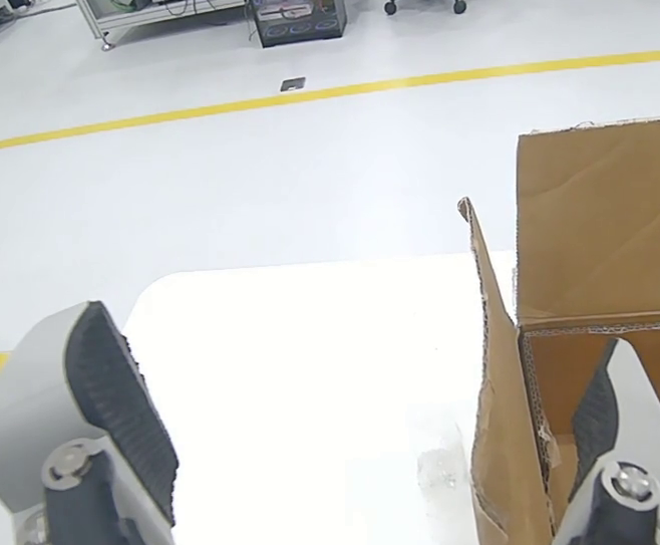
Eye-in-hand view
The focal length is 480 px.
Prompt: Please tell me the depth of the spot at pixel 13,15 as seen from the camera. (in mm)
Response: 4242 millimeters

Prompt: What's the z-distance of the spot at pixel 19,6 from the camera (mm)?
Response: 4376 millimeters

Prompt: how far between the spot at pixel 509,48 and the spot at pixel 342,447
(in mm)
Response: 2333 millimeters

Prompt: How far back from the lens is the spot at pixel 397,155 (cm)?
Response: 183.4 centimeters

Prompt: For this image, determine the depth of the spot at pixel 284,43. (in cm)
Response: 272.8 centimeters

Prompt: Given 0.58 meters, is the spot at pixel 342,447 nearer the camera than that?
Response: yes

